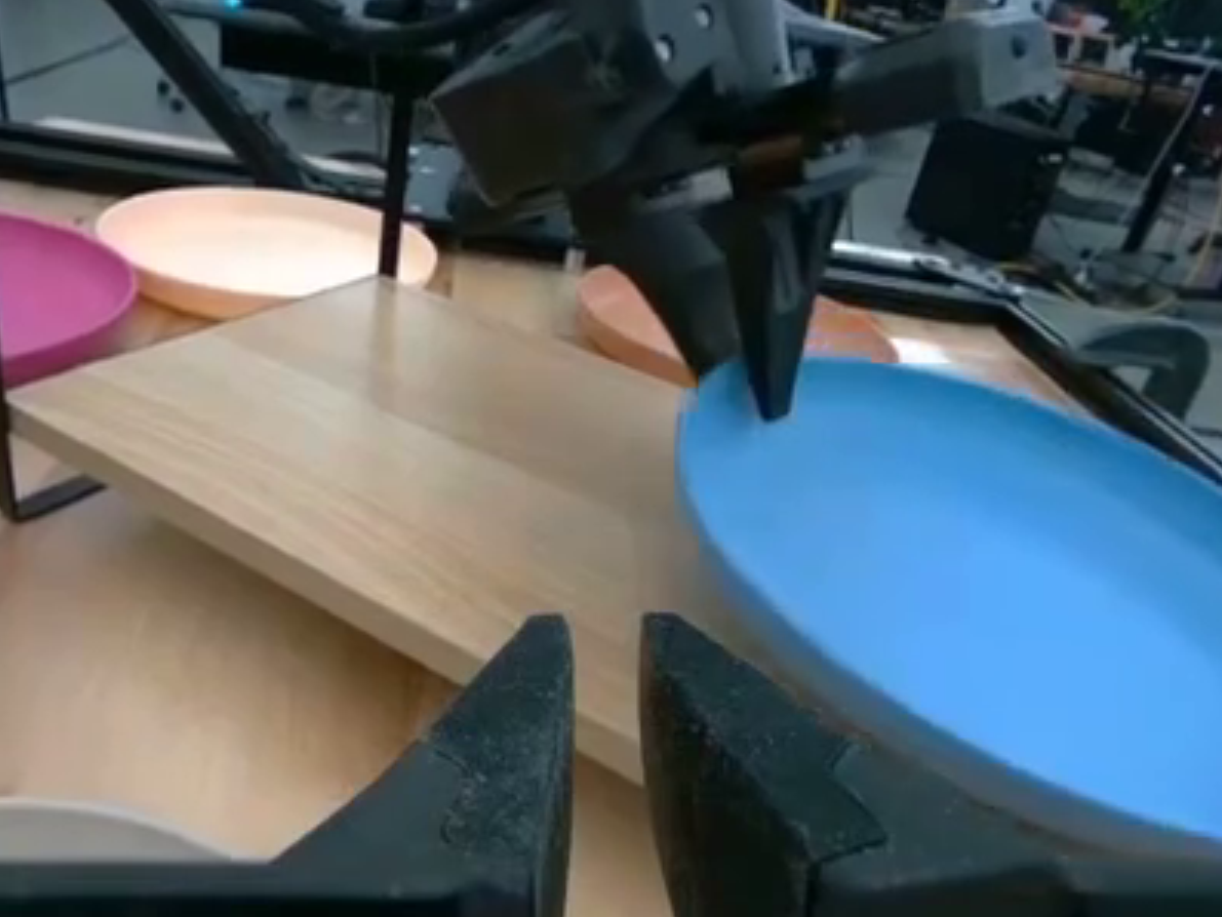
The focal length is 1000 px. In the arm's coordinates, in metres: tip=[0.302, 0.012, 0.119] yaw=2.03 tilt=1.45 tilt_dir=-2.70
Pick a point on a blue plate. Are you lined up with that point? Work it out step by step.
Blue plate: pixel (1023, 595)
Where the gripper would land if it went straight down: below the picture
Offset right in the picture ≈ 0.150 m
Offset up in the picture ≈ 0.152 m
Picture right, in the arm's axes = (cos(yaw), sin(yaw)) = (cos(2.03), sin(2.03)) = (-0.443, 0.896)
Picture up, in the arm's axes = (-sin(yaw), cos(yaw)) = (-0.896, -0.443)
Move = offset right * picture right + offset up * picture up = 0.150 * (-0.443, 0.896) + 0.152 * (-0.896, -0.443) = (-0.203, 0.067) m
Goal = tip + move = (0.302, 0.012) + (-0.203, 0.067) = (0.099, 0.079) m
Distance to move = sqrt((-0.203)^2 + 0.067^2) = 0.214 m
Lined up (within 0.02 m)? 0.214 >= 0.02, so no
